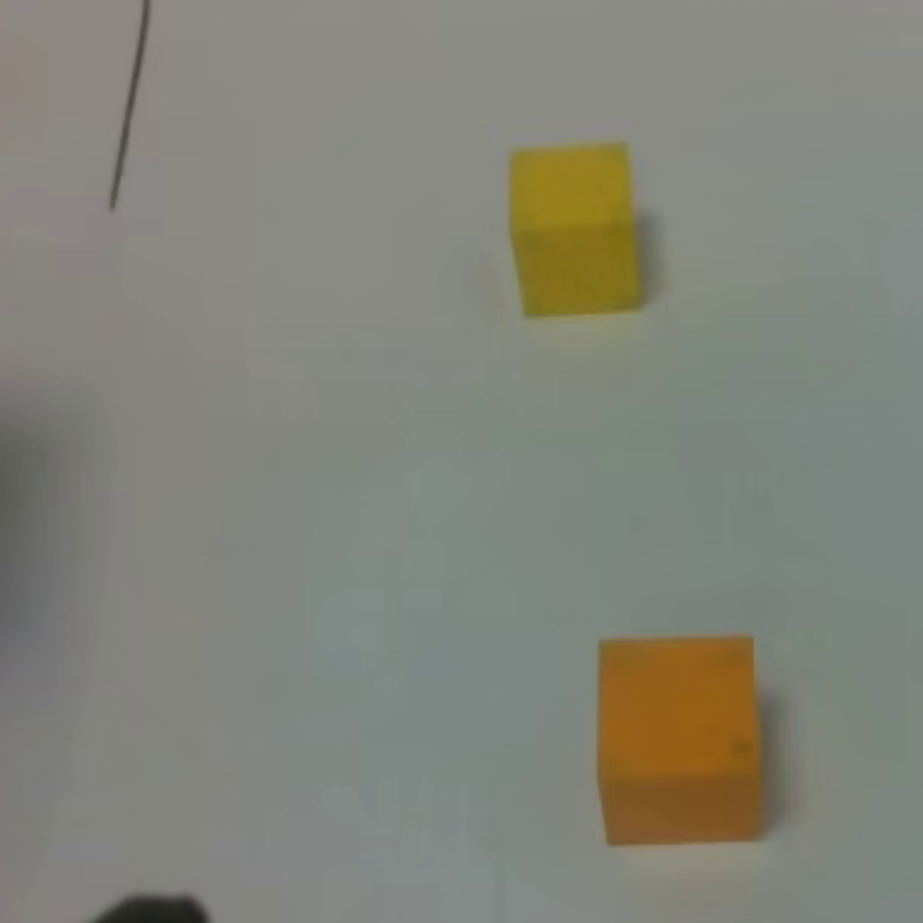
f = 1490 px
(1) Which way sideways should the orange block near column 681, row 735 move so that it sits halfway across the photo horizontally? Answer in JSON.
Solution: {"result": "left"}
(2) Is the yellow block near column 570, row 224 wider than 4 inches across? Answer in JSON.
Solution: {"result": false}
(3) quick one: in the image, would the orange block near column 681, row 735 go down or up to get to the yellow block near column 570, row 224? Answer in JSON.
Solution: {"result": "up"}
